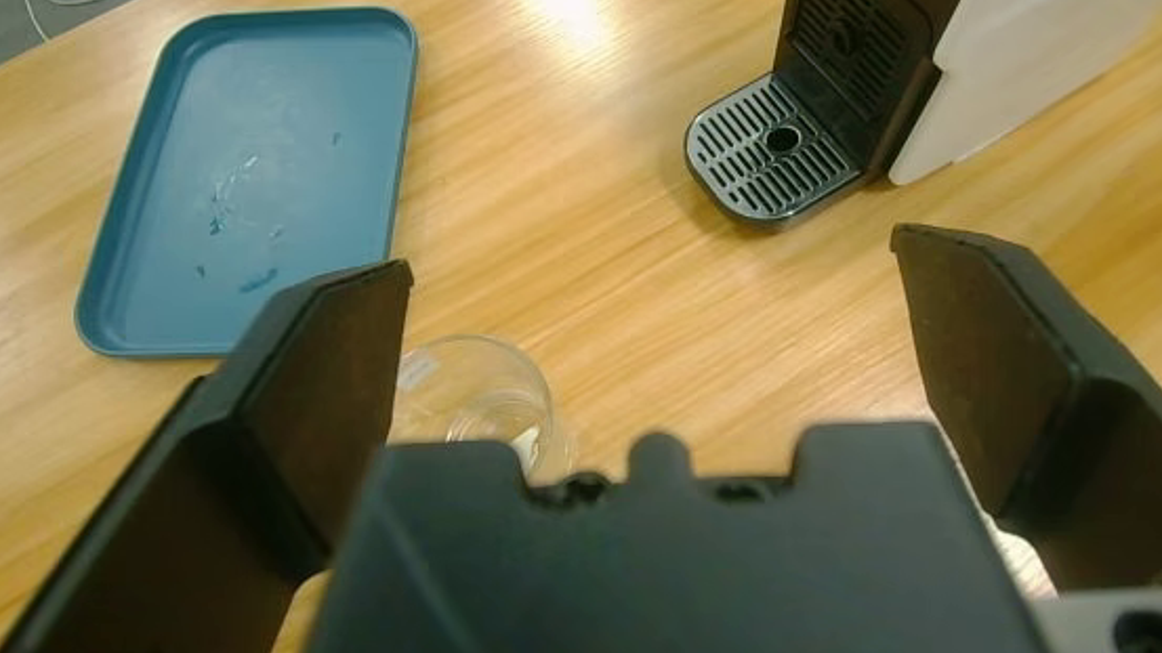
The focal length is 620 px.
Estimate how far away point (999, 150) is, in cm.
36.9
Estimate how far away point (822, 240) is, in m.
0.352
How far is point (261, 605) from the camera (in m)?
0.080
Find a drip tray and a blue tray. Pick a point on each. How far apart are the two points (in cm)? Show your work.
Drip tray: at (759, 152), depth ≈ 34.6 cm
Blue tray: at (259, 177), depth ≈ 38.1 cm
Offset in the image plane ≈ 30.0 cm
Depth offset = 38.1 - 34.6 = 3.5 cm
Total distance = √(offset in the image plane² + depth offset²) = √(30.0² + 3.5²) = 30.2 cm
